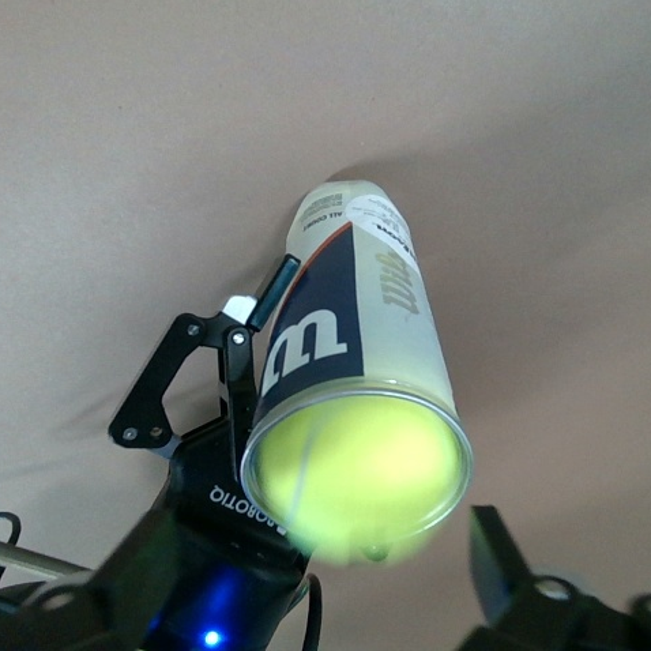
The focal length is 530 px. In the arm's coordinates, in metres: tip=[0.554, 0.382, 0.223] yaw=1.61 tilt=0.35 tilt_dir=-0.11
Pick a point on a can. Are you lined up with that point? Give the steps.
Can: at (360, 456)
Spot straight below the gripper: (324, 518)
Error right in the image ≈ 0.011 m
Error up in the image ≈ 0.028 m
Image right, in the arm's axes = (cos(yaw), sin(yaw)) = (cos(1.61), sin(1.61)) = (-0.039, 0.999)
Image up, in the arm's axes = (-sin(yaw), cos(yaw)) = (-0.999, -0.039)
Move = error right × image right + error up × image up = 0.011 × (-0.039, 0.999) + 0.028 × (-0.999, -0.039) = (-0.028, 0.010) m
Target = tip + move = (0.554, 0.382) + (-0.028, 0.010) = (0.526, 0.392) m
Length of the move = √((-0.028)² + 0.010²) = 0.030 m
Lined up (within 0.02 m)? 0.030 ≥ 0.02, so no
